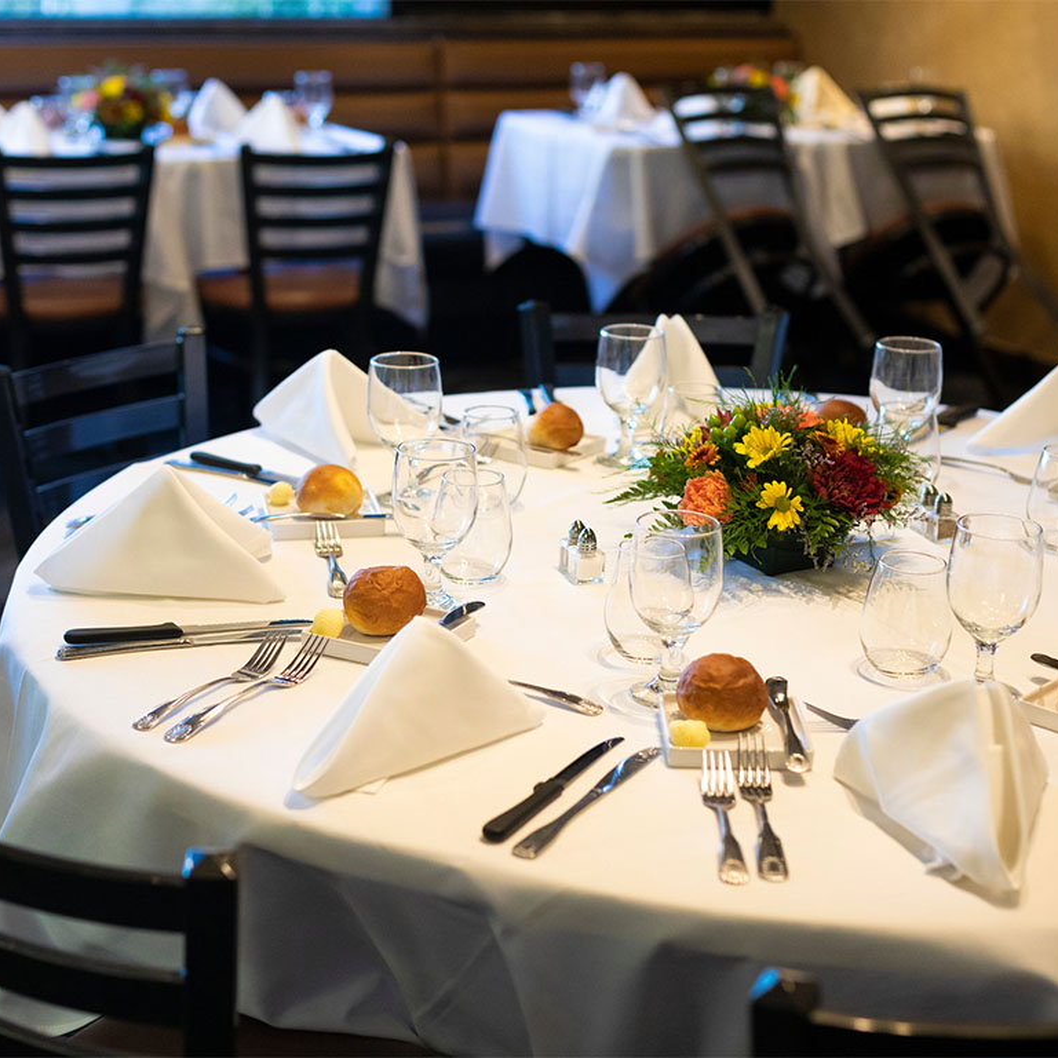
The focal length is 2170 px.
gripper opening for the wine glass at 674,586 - 8 centimeters
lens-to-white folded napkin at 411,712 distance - 177 centimeters
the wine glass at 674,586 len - 17 centimeters
